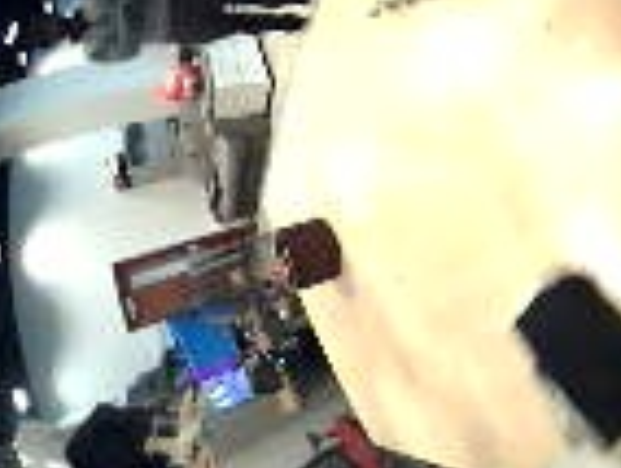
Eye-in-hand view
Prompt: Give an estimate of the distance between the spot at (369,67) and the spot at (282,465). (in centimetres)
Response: It comes to 280.0 centimetres.

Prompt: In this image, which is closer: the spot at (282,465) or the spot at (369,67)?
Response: Going with the spot at (369,67).

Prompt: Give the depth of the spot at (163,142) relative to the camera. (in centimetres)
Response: Estimated at 457.5 centimetres.

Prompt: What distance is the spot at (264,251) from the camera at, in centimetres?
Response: 58.0 centimetres.

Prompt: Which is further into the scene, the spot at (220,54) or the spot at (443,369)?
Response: The more distant is the spot at (220,54).

